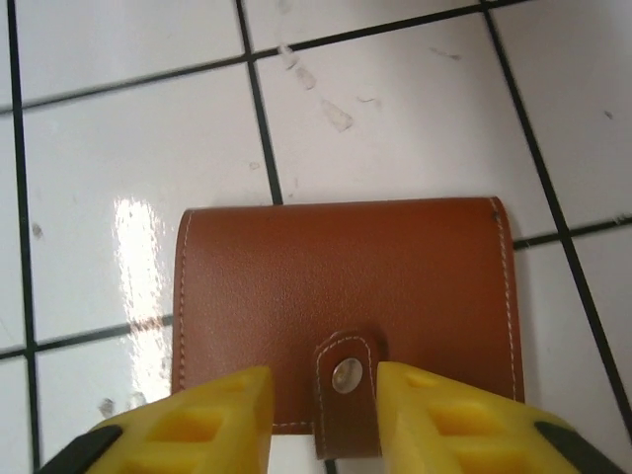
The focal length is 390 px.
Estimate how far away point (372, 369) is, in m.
0.114
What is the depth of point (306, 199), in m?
0.149
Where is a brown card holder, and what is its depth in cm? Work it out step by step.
Pixel: (299, 290)
Endpoints: (174, 337), (517, 323)
Apparent size = √((517 − 174)² + (337 − 323)²) = 343 px
Physical size ≈ 10.5 cm
Distance from the camera = focal length × physical size ÷ apparent size = 390 × 10.5 ÷ 343 = 11.9 cm
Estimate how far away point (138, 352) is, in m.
0.140
